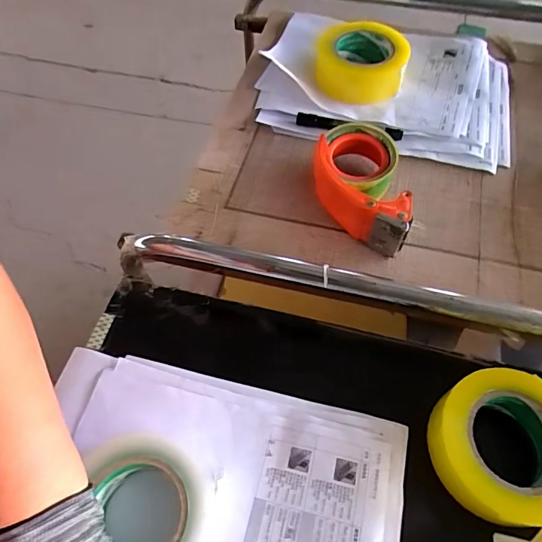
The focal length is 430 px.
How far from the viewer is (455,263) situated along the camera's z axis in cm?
46.2

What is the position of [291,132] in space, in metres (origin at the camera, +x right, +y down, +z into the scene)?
(0.027, -0.183, 0.563)

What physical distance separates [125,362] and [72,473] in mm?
145

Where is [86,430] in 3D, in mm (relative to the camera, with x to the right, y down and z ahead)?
(-177, 153, 406)

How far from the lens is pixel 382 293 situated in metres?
0.404

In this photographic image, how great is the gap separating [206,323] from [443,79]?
0.477 meters

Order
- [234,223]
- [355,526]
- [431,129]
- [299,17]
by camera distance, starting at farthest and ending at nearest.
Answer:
[299,17] > [431,129] > [234,223] > [355,526]

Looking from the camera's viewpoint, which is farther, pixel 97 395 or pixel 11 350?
pixel 97 395

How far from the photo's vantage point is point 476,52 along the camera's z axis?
0.620 meters

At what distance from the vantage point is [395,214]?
0.423 m

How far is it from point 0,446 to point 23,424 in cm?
1.8

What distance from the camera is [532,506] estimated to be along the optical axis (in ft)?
1.104

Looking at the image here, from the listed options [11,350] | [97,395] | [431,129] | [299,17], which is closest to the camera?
[11,350]

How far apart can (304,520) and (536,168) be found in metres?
0.481

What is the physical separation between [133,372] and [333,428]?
20.6 cm

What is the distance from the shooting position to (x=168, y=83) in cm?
191.6

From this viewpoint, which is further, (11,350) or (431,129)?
(431,129)

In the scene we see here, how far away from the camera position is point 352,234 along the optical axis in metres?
0.469

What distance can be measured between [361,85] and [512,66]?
0.818 feet

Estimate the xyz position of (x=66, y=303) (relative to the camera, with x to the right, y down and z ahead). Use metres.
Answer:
(-0.746, 0.120, 1.550)

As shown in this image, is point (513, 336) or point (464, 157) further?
point (464, 157)

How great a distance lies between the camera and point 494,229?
48.5 cm

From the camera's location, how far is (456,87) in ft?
1.952
